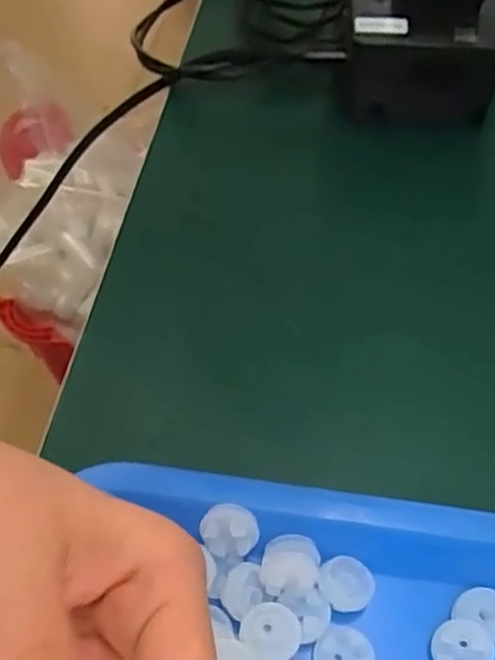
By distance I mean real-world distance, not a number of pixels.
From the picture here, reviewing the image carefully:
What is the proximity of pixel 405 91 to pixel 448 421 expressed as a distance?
227 millimetres

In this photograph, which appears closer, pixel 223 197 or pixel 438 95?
pixel 438 95

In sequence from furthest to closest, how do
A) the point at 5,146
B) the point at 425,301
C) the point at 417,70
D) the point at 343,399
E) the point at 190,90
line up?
the point at 5,146 → the point at 343,399 → the point at 425,301 → the point at 190,90 → the point at 417,70

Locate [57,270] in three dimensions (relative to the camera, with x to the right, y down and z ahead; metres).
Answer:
(-0.190, -0.054, 0.728)

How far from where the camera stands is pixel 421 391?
49.8 cm

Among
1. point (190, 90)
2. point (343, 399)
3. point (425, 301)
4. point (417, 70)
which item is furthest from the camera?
point (343, 399)

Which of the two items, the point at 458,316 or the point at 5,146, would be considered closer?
the point at 458,316

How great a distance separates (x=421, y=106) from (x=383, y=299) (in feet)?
0.394

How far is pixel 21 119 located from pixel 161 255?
373mm

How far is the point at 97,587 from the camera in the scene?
0.514 feet

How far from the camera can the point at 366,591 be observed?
9.57 inches

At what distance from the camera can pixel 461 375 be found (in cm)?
48.6

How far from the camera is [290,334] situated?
492mm

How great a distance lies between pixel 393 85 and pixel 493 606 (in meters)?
0.261

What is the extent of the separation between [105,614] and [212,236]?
0.326 m

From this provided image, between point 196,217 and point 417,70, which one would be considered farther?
point 196,217

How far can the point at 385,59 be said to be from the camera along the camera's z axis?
0.373 m

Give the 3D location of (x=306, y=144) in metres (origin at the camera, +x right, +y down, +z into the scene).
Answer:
(0.033, -0.097, 0.412)

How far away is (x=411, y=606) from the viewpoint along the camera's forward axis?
248 mm

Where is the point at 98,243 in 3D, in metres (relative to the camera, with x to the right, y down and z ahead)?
(-0.151, -0.082, 0.740)

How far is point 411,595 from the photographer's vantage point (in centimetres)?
25.0

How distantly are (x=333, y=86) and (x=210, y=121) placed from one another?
0.069m

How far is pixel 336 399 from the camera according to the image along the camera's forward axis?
516mm
